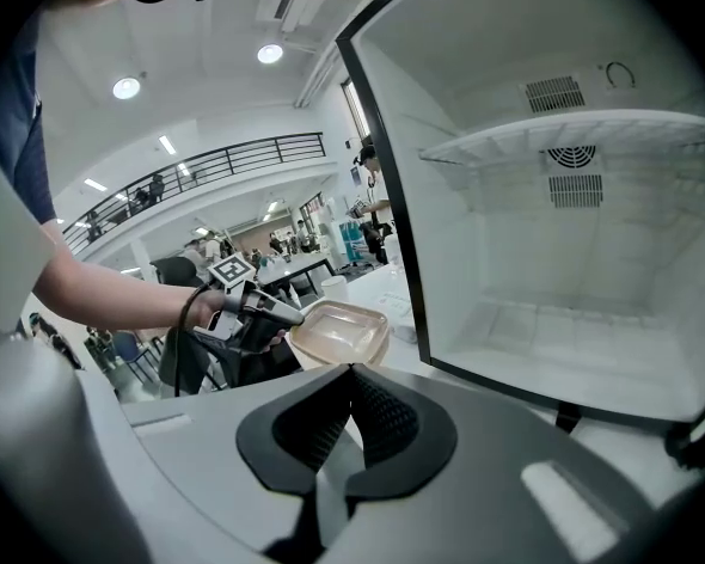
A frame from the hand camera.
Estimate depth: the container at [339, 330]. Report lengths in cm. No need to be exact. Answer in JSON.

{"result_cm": 30}

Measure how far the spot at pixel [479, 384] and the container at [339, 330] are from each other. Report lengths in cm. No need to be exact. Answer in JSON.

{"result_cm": 22}

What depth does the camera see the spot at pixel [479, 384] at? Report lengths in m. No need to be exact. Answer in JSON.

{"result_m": 0.19}

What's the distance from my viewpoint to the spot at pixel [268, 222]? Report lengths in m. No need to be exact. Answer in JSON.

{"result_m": 5.20}

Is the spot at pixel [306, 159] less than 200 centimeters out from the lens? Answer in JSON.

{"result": false}

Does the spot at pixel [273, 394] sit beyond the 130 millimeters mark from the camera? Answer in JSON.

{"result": false}

